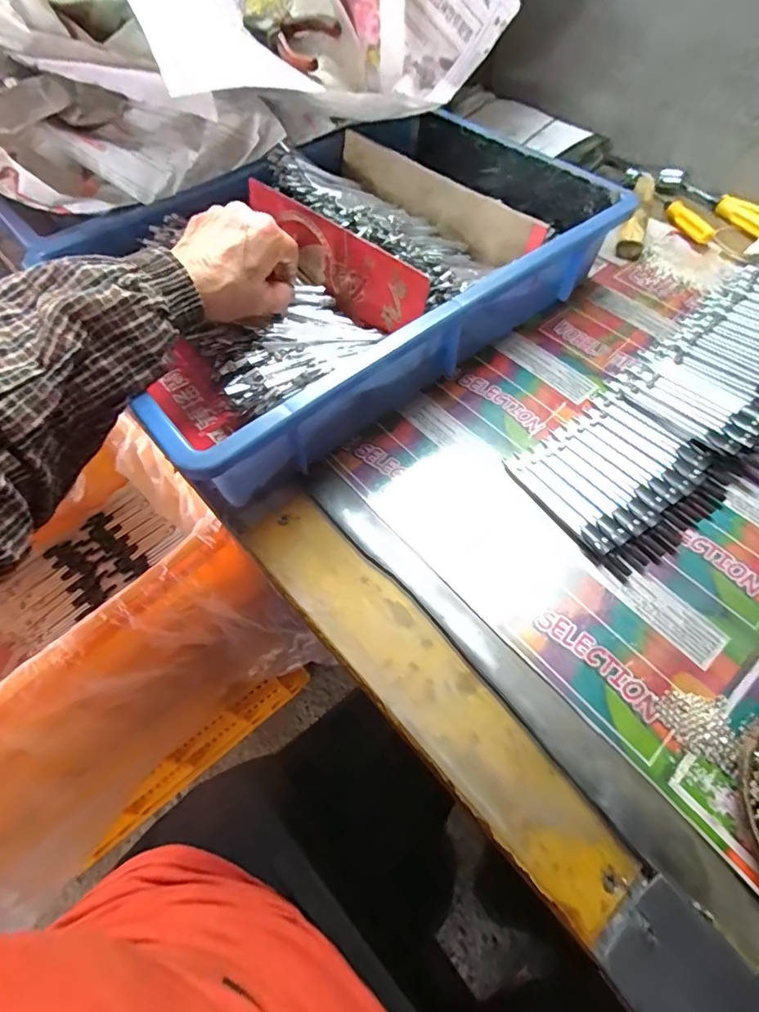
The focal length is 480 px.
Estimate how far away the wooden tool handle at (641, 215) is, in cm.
51.1
